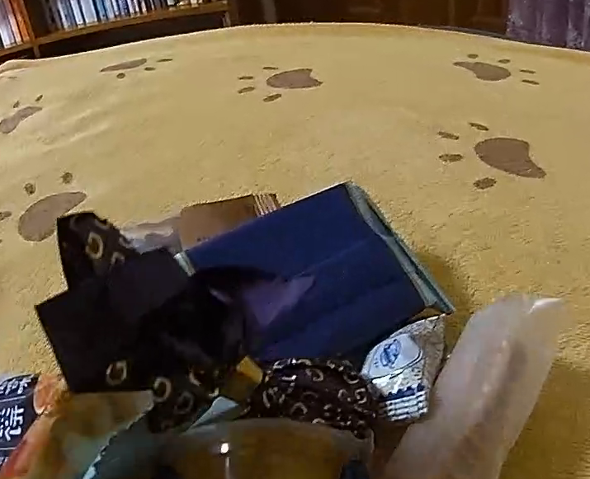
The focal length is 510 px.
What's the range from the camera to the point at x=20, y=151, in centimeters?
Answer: 31.9 cm
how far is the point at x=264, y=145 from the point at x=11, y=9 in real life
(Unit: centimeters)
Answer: 197.3 cm
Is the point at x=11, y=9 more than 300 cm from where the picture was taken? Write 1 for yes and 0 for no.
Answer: 0
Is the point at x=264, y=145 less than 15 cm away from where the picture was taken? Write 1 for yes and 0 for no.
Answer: 0
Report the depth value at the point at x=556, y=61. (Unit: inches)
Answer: 15.2 in
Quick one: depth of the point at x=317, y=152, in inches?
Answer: 10.6 in
